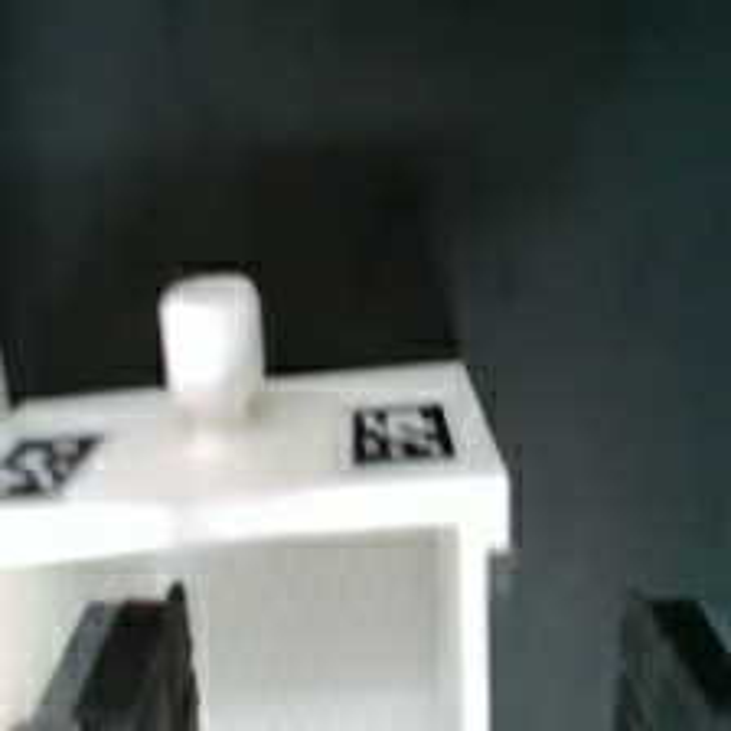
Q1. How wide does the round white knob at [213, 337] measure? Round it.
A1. Roughly 2 cm.

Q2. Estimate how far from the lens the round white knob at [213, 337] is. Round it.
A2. Its depth is about 10 cm.

